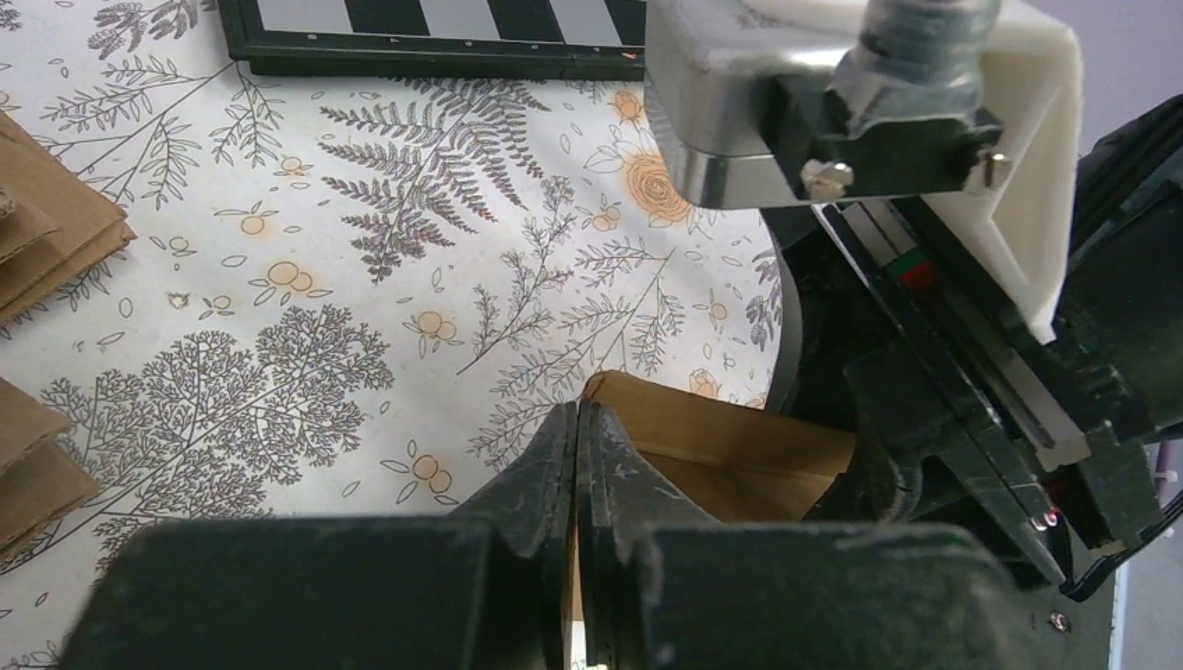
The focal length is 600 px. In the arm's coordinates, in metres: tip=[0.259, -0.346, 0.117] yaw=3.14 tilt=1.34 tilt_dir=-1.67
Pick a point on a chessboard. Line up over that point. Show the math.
Chessboard: at (388, 38)
Where the gripper would land: (585, 416)
Gap right in the image ≈ -0.068 m
Gap up in the image ≈ 0.197 m
Image right, in the arm's axes = (cos(yaw), sin(yaw)) = (cos(3.14), sin(3.14)) = (-1.000, 0.002)
Image up, in the arm's axes = (-sin(yaw), cos(yaw)) = (-0.002, -1.000)
Move = gap right · image right + gap up · image up = -0.068 · (-1.000, 0.002) + 0.197 · (-0.002, -1.000) = (0.068, -0.197) m
Target = tip + move = (0.259, -0.346) + (0.068, -0.197) = (0.327, -0.543) m
Distance to move = √(0.068² + (-0.197)²) = 0.208 m
Lined up already (within 0.02 m)? 0.208 ≥ 0.02, so no
